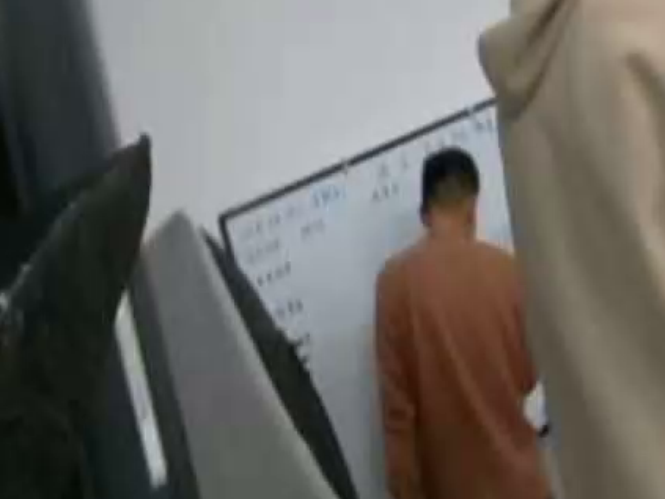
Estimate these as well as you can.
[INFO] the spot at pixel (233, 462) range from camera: 1.6 metres
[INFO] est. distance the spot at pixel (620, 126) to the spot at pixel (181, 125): 2.0 metres
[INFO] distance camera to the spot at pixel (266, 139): 2.8 metres
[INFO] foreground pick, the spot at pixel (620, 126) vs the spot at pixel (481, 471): The spot at pixel (620, 126)
